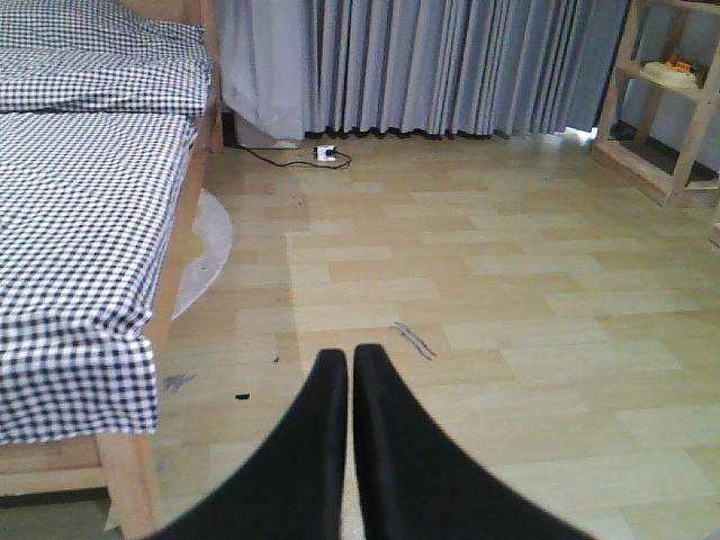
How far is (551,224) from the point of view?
228.3 centimetres

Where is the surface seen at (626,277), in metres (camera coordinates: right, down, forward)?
(0.968, 0.102, 1.960)

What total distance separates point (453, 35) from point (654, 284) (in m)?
1.608

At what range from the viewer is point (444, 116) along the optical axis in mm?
3064

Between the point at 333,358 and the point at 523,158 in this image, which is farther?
the point at 523,158

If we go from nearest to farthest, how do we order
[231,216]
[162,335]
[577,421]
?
[162,335] → [577,421] → [231,216]

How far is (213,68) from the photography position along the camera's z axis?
8.154 ft

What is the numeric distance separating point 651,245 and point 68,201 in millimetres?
2021

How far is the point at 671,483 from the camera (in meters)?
1.224

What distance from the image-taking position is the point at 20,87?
5.373 feet

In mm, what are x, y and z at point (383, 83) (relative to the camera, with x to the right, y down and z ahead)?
(185, -872, 2963)

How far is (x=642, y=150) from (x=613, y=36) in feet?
2.099

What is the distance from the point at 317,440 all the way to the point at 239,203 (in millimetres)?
2275

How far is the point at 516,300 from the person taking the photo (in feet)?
5.896

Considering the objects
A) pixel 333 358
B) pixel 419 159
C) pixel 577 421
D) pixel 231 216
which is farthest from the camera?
pixel 419 159

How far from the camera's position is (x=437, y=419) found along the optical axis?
1345 mm

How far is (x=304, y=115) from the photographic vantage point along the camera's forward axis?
2851 mm

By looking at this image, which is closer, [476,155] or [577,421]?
[577,421]

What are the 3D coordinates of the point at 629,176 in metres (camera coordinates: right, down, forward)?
(1.353, -0.347, 2.707)

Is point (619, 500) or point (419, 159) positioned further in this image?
point (419, 159)

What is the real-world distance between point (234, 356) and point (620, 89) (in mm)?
2427

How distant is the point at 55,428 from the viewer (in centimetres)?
86.1

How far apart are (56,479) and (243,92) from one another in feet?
6.784
